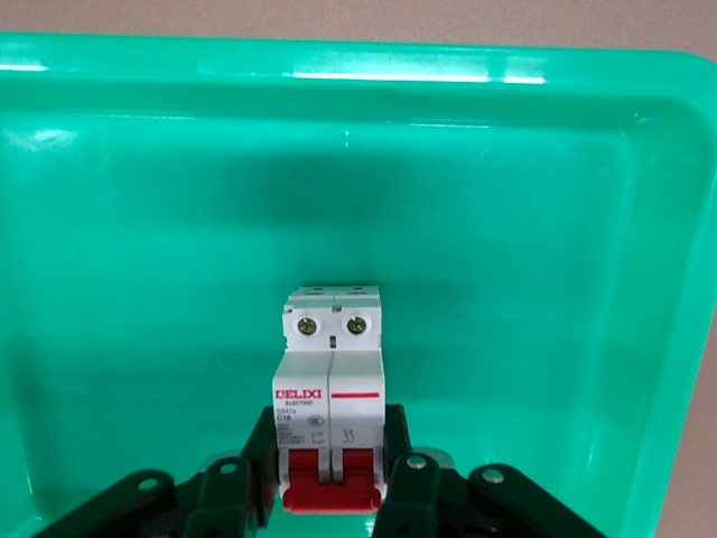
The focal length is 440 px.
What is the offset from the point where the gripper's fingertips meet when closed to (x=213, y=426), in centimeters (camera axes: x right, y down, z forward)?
(-6.3, 1.9, 5.3)

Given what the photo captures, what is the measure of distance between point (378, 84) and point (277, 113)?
46 millimetres

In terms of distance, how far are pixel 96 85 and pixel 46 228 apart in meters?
0.074

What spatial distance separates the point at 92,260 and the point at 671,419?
258 mm

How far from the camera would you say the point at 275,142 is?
0.179 metres

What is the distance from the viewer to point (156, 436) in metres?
0.219

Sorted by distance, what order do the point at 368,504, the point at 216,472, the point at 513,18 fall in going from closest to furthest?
the point at 216,472, the point at 368,504, the point at 513,18

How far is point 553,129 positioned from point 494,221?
4.3cm

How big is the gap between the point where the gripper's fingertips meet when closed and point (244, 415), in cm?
7.0

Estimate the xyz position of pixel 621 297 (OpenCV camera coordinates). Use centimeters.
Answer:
(11.4, 1.2, 18.8)

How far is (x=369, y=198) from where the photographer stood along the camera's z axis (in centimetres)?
18.4

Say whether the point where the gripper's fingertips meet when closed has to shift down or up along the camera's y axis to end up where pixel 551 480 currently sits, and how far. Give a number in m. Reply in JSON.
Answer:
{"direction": "down", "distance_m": 0.048}

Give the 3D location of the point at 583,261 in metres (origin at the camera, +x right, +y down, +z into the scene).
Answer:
(0.097, -0.004, 0.189)

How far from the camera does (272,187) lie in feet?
0.605

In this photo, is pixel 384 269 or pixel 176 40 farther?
pixel 384 269

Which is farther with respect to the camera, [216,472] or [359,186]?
[359,186]

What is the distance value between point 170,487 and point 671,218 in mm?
192

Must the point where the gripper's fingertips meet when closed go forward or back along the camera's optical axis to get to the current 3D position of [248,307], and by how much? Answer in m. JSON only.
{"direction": "forward", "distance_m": 0.035}

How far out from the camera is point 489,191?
7.18 inches

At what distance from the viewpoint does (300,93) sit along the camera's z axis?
0.157m

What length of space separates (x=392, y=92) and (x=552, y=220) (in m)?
0.088

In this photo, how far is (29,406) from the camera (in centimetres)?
21.6

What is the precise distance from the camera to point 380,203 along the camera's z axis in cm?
18.5

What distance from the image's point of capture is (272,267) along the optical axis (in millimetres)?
194

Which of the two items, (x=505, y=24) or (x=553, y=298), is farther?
(x=553, y=298)

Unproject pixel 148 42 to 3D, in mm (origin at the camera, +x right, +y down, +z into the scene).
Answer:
(-70, -76, 142)

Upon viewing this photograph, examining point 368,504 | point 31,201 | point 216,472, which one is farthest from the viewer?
point 31,201
